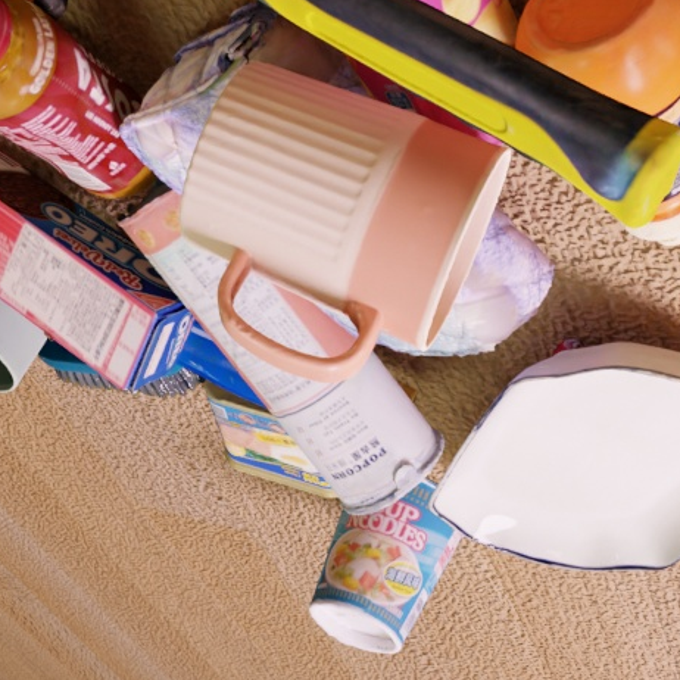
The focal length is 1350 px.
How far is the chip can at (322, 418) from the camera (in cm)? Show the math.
Opposite edges: (169, 191), (408, 493)
Physical size parallel to the image plane ≈ 21.3 cm
Size in pixels = sqrt((408 - 169)^2 + (493 - 191)^2) = 385 px
Distance = focal length * physical size / size in pixels = 1350 * 21.3 / 385 = 74.7 cm
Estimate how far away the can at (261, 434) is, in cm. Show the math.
Opposite edges: (202, 384), (335, 496)
Physical size parallel to the image plane ≈ 11.7 cm
Size in pixels = sqrt((335 - 202)^2 + (496 - 384)^2) = 174 px
Distance = focal length * physical size / size in pixels = 1350 * 11.7 / 174 = 90.8 cm
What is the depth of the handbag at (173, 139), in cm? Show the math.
Opposite edges: (174, 57), (530, 320)
Physical size parallel to the image plane ≈ 21.3 cm
Size in pixels = sqrt((530 - 174)^2 + (320 - 57)^2) = 443 px
Distance = focal length * physical size / size in pixels = 1350 * 21.3 / 443 = 64.9 cm
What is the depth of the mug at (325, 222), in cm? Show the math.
Opposite edges: (194, 149), (473, 260)
Physical size parallel to the image plane ≈ 11.6 cm
Size in pixels = sqrt((473 - 194)^2 + (260 - 149)^2) = 300 px
Distance = focal length * physical size / size in pixels = 1350 * 11.6 / 300 = 52.2 cm
